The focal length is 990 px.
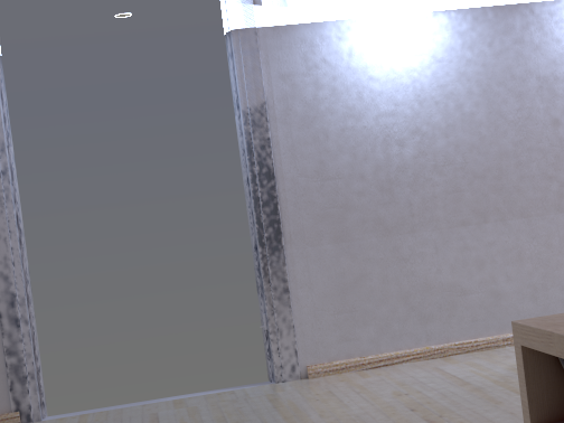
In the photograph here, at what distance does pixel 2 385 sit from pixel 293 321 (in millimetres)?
1050

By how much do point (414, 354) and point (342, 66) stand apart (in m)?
1.11

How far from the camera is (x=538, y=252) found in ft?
12.5

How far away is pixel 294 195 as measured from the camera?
3.68 m

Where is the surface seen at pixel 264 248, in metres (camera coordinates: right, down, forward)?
(-0.06, 0.14, 3.65)

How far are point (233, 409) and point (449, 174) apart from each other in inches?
48.1

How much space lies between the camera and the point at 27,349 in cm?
352

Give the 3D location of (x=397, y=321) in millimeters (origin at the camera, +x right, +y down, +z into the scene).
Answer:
(438, 416, 3730)

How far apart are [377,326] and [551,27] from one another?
1.35 m

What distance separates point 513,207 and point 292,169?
87 centimetres

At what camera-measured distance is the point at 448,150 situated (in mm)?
3766

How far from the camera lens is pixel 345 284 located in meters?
3.70

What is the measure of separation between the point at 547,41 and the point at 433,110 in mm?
540

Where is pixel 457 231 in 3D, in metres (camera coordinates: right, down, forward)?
(0.67, 0.08, 3.77)

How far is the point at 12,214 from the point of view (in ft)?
11.6

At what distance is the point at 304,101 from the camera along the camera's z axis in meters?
3.69

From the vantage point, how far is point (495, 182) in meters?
3.79

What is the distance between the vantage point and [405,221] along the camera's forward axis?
374cm
